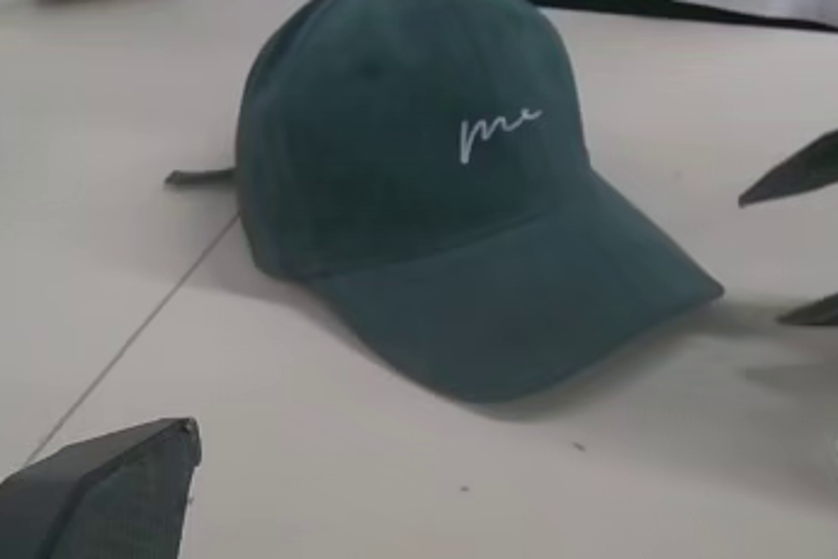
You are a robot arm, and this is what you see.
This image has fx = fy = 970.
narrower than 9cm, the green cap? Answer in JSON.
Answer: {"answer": false}
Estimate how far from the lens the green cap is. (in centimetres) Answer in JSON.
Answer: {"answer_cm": 40.2}
